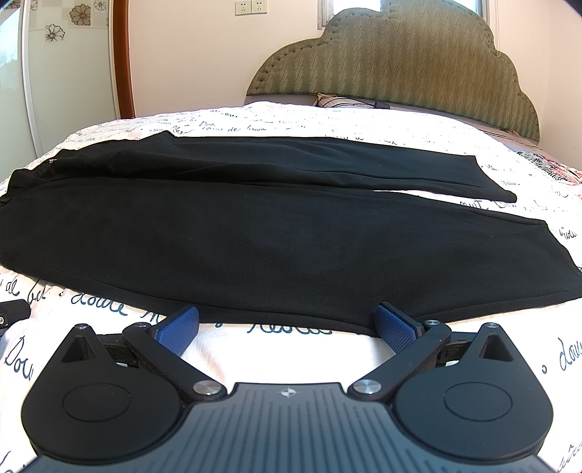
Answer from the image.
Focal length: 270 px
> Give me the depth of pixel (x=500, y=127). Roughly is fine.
Around 1141 mm
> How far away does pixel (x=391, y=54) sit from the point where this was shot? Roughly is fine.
Around 945 mm
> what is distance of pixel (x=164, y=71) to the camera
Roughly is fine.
Around 989 mm
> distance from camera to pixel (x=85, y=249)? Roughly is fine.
Around 157 mm
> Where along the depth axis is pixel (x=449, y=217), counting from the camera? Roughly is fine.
Around 188 mm
